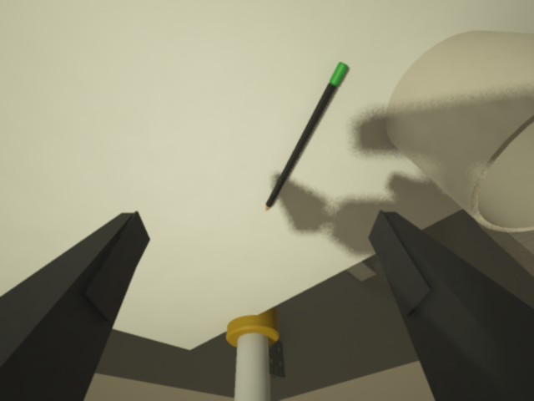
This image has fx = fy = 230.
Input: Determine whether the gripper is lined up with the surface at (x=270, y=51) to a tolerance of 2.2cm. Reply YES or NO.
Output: NO
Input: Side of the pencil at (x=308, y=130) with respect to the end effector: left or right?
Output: Going by the photo, right.
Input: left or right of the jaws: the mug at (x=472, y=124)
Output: Right, I think.
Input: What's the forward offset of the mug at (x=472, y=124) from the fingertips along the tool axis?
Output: 4.0cm forward.
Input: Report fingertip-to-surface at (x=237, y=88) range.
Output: About 11.7cm.
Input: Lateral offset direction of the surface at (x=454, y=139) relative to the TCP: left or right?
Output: Right, judging by the image.
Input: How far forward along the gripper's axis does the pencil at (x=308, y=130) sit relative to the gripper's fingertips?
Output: 10.8cm or so.
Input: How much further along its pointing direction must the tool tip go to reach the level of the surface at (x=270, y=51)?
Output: 11.4cm more.
